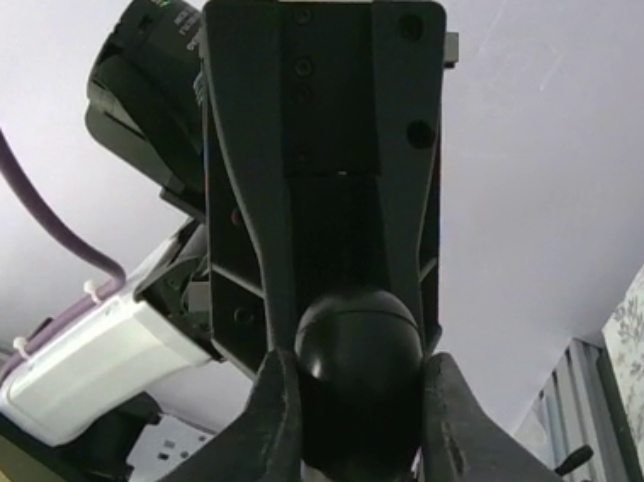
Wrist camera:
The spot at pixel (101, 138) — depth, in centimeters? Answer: 35.1 cm
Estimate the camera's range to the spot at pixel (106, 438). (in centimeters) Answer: 50.3 cm
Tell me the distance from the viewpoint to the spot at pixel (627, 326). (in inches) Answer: 24.7 in
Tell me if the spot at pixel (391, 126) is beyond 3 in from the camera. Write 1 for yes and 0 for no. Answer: 1
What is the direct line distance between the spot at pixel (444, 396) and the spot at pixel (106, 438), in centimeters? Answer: 43.8 cm
